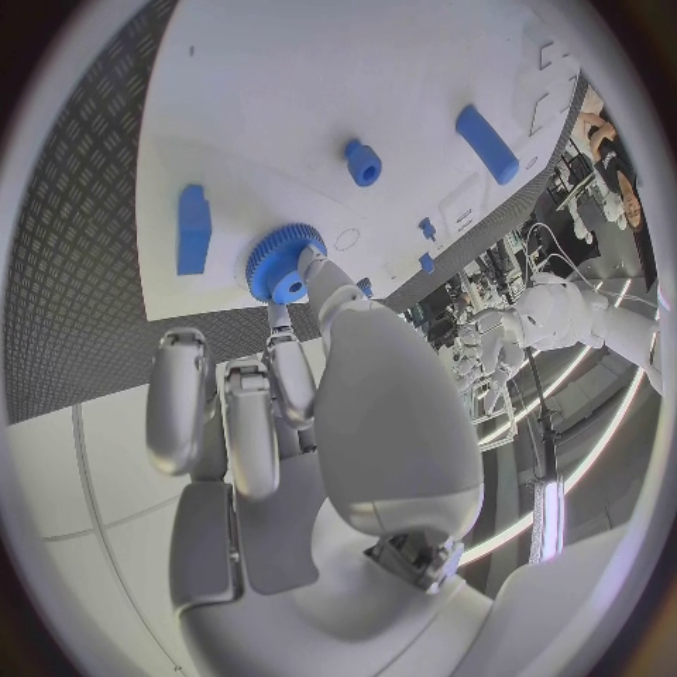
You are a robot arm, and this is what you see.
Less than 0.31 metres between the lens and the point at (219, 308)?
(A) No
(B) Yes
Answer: B
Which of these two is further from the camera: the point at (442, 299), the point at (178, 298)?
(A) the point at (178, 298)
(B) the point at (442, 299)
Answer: B
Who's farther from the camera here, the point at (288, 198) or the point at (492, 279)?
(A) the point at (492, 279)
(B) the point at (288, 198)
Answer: A
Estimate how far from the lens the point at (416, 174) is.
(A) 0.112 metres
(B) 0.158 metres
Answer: A
